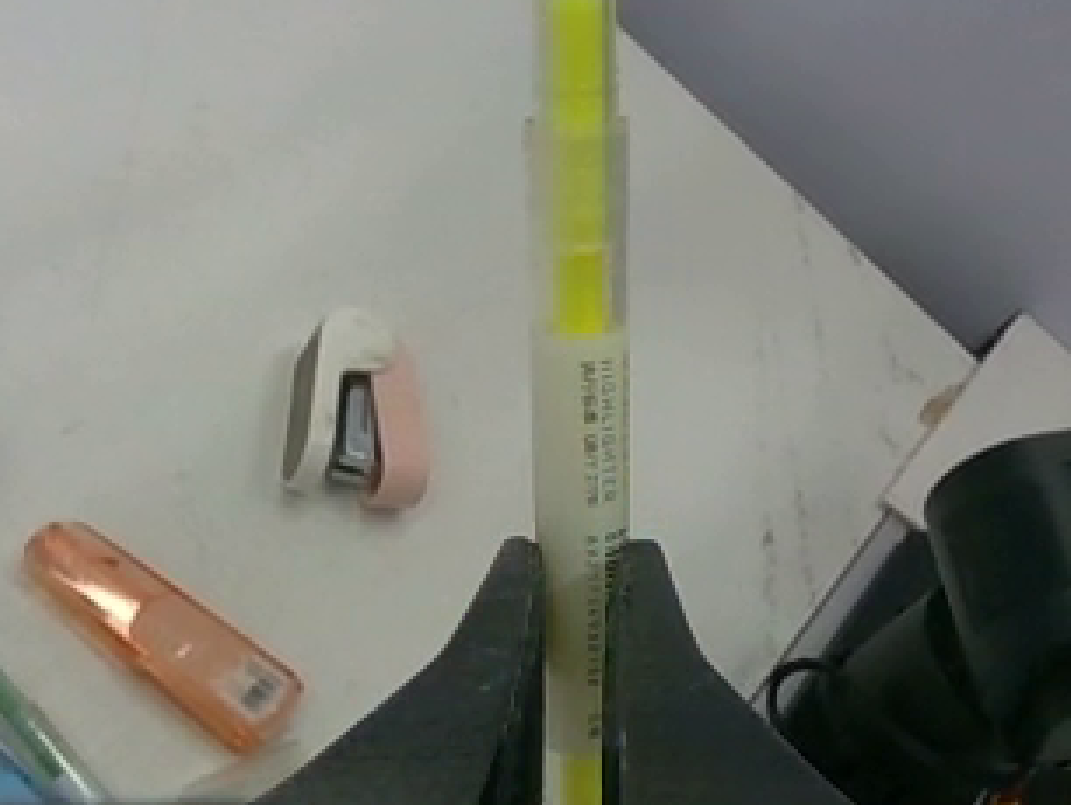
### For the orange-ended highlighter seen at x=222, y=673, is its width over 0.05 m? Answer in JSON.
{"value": false}

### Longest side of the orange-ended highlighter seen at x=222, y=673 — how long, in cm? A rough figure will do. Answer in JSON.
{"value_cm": 8}

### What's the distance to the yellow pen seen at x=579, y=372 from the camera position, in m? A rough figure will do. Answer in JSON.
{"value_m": 0.14}

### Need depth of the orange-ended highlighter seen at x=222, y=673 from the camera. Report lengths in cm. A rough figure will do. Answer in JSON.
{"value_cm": 37}

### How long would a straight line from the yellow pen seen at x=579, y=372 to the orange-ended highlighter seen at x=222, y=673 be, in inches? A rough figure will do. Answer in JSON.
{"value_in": 11}

